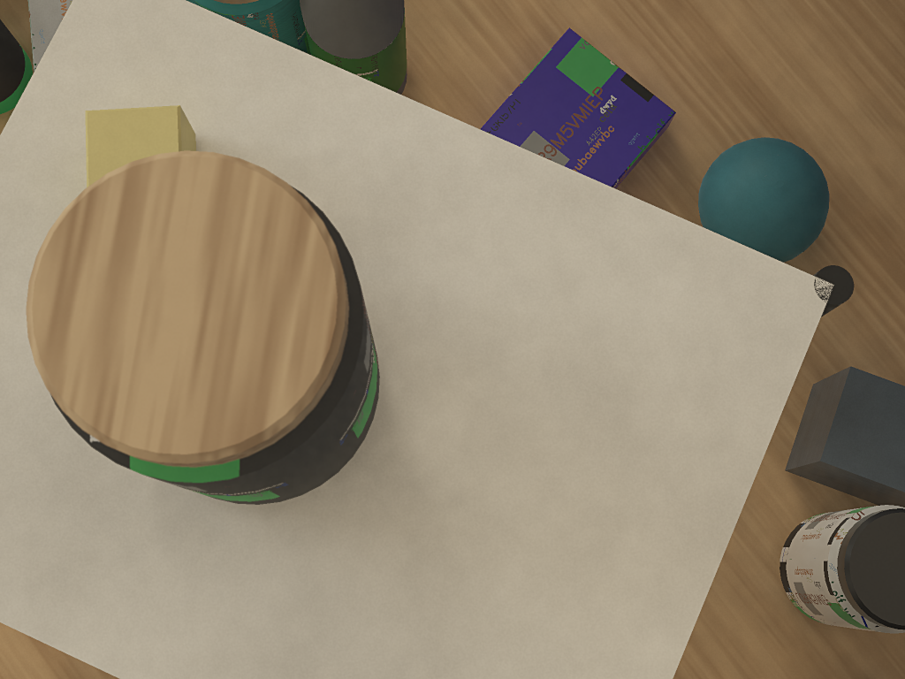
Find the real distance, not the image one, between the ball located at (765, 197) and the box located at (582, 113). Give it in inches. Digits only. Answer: 4.6
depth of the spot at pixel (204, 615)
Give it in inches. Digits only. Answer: 17.2
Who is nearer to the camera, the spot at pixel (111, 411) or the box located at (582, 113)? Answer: spot at pixel (111, 411)
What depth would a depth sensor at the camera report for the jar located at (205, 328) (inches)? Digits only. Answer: 12.3
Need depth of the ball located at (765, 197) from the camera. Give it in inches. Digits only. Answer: 27.5
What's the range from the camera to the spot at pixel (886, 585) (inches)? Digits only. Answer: 24.4
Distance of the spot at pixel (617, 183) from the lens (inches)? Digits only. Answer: 29.6
